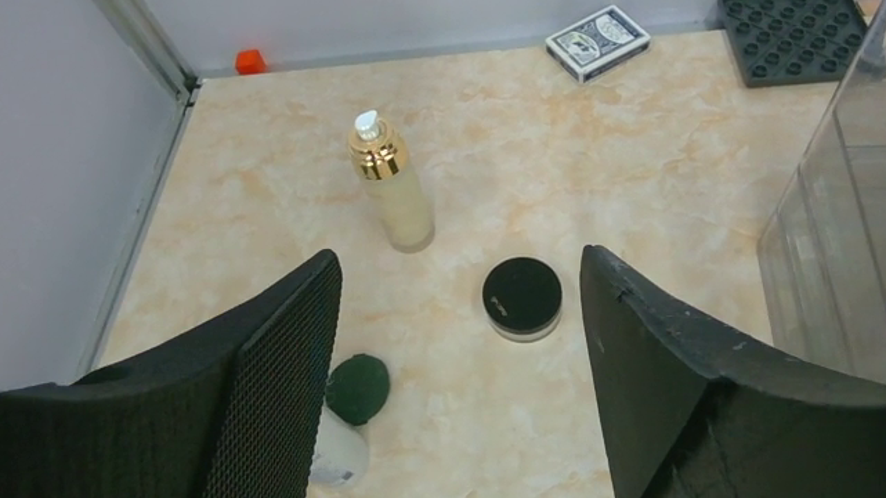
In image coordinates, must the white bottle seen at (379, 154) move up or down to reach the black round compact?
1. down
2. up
1
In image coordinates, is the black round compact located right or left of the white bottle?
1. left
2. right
2
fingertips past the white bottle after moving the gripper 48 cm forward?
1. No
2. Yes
2
